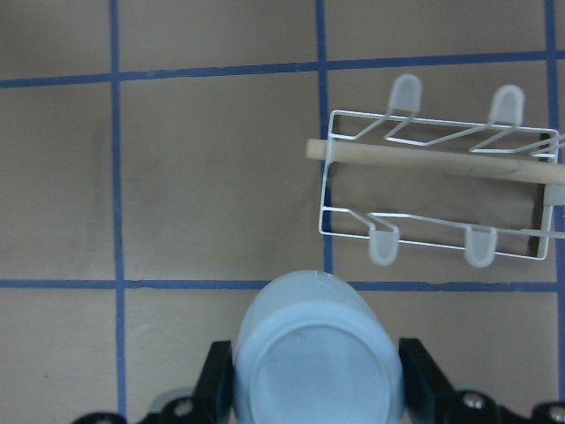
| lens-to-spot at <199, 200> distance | 0.46 m |
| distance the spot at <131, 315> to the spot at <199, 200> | 0.15 m |
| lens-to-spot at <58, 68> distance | 0.48 m |
